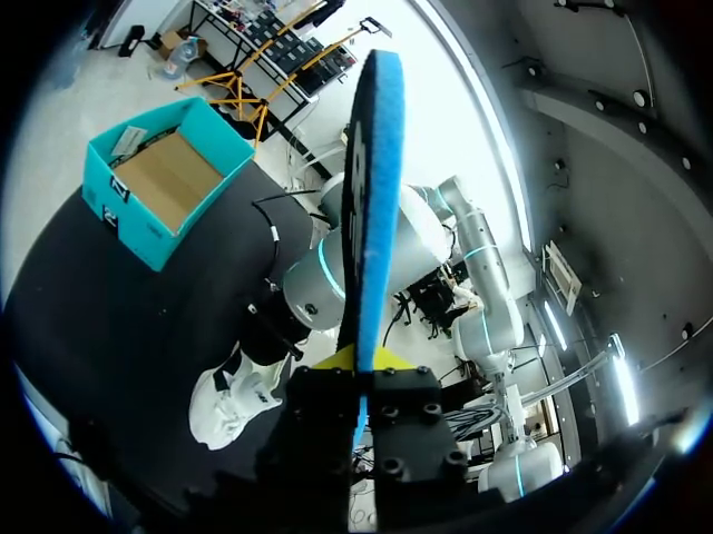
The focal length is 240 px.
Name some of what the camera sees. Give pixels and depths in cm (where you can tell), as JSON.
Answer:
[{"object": "shoe", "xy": [234, 401], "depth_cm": 29.1}, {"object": "insole", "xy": [373, 167]}]

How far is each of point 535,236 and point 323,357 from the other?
13.698 feet

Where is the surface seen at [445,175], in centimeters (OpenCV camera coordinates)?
(124.1, -129.0, 318.4)

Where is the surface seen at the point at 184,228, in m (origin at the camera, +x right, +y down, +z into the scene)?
(-0.326, -0.061, 0.338)

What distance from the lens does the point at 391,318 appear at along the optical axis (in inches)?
118.51

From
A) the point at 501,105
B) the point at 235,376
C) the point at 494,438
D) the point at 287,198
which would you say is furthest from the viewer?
the point at 494,438

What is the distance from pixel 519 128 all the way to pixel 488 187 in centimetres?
117.7

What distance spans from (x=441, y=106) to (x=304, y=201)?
2.202 meters

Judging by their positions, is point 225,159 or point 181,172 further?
point 225,159

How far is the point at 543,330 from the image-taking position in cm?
443.9

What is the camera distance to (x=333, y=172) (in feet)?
10.465

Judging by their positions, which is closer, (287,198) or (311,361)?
(287,198)

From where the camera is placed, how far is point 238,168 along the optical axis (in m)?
0.499

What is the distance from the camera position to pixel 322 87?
6.604 ft

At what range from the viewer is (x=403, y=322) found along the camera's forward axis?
331.6 cm

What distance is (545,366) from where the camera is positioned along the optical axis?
4.261 m

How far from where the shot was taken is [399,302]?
133.72 inches

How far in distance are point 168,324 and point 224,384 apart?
174 millimetres
